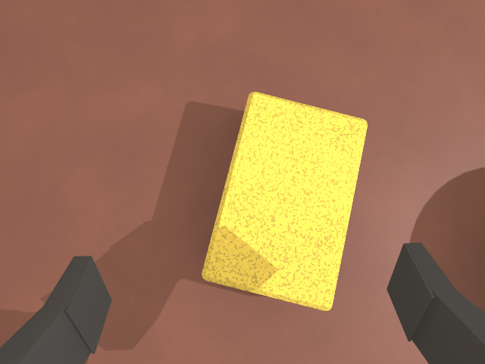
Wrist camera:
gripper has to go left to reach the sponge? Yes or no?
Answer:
No
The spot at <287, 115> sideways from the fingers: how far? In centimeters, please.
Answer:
2.1 centimeters right
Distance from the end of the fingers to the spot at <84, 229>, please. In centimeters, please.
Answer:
10.6 centimeters
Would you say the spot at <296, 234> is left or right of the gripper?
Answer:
Right
